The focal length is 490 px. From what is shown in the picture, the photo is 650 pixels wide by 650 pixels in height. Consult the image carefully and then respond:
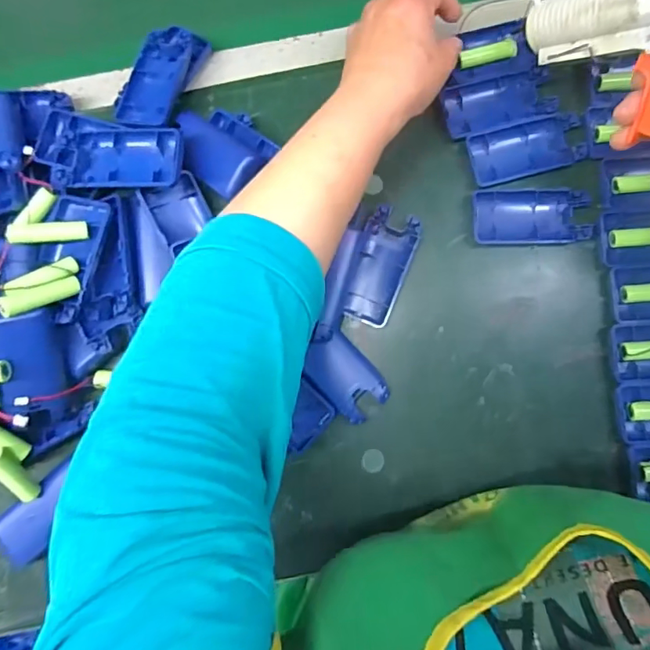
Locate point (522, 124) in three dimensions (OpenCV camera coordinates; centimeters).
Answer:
(16.7, -16.9, 38.3)

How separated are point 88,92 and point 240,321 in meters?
0.34

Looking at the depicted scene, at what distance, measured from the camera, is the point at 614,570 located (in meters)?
0.25

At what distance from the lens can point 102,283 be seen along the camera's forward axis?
0.40 m

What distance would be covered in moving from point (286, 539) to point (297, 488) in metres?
0.04

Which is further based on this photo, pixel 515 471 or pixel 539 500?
pixel 515 471

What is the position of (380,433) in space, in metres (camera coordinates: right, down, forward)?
(0.046, 0.084, 0.403)

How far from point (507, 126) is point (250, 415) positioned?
0.31 meters

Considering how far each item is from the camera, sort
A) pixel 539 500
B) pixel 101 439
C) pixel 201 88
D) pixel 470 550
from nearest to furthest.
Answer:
1. pixel 101 439
2. pixel 470 550
3. pixel 539 500
4. pixel 201 88

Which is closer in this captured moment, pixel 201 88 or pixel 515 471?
pixel 515 471

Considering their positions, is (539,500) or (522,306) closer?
(539,500)

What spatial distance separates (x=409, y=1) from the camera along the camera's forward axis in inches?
11.65

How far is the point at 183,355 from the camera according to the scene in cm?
24.4

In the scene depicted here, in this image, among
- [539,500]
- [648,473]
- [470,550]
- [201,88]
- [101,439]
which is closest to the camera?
[101,439]

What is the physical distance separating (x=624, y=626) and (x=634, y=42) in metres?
0.33

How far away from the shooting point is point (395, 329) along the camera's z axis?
0.41 meters

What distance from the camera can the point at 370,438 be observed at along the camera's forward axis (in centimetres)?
40.4

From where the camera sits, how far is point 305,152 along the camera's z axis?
11.00 inches

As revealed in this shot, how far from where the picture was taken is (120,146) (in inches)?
14.97

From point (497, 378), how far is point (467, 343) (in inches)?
1.43

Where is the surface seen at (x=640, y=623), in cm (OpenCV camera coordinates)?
(14.3, 13.3, 22.7)

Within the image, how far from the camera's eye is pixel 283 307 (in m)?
0.26

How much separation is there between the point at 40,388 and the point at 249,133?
248mm
